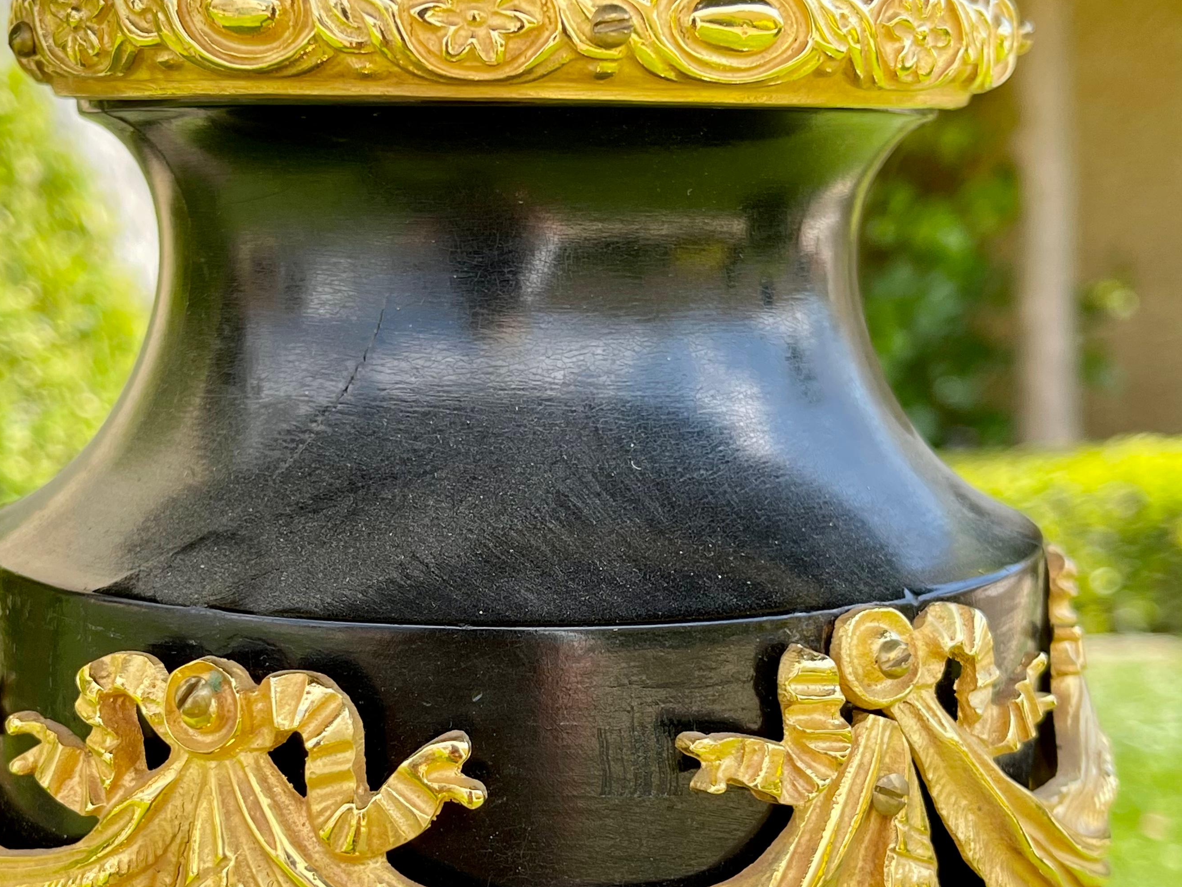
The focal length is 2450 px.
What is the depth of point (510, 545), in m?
0.597
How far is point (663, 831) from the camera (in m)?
0.587
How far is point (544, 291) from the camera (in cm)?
62.3
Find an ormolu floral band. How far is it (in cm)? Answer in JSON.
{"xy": [507, 26], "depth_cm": 57.4}
